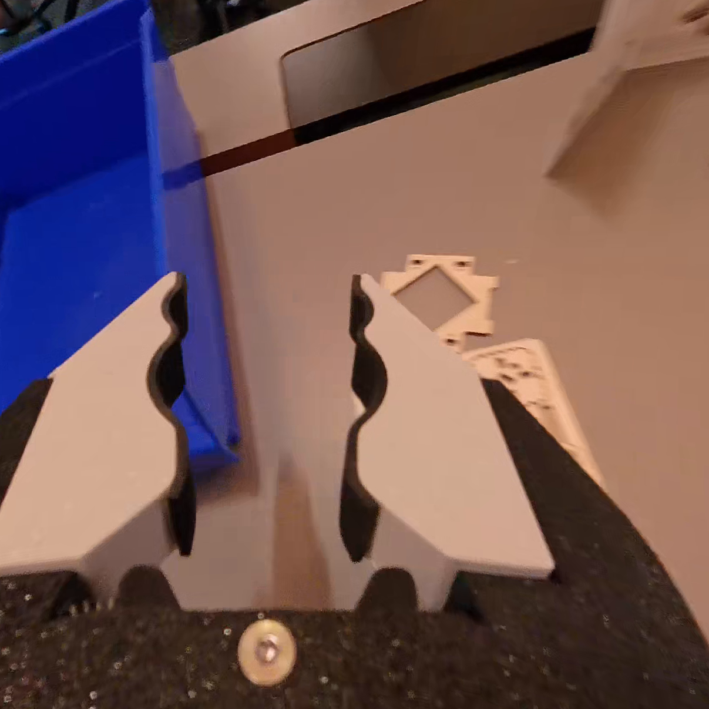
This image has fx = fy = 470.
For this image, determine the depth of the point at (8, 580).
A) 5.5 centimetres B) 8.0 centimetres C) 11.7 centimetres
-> A
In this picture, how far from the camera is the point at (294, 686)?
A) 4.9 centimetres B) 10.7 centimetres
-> A
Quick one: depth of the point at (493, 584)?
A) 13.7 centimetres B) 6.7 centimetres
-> B
